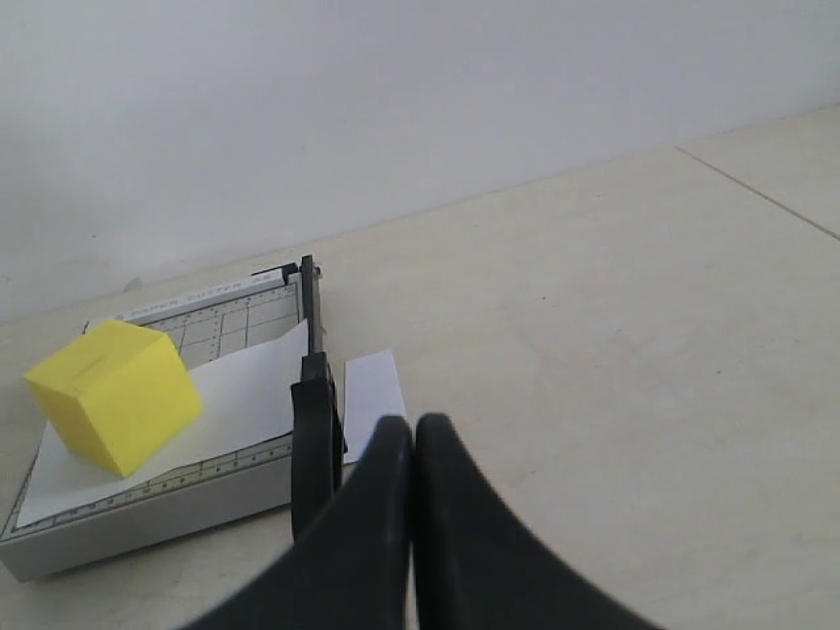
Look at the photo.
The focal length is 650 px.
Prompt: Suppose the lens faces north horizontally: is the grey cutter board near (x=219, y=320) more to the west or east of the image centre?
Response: west

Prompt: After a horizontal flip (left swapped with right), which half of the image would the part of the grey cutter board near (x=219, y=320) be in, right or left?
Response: right

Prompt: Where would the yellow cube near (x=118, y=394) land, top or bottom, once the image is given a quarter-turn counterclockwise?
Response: bottom

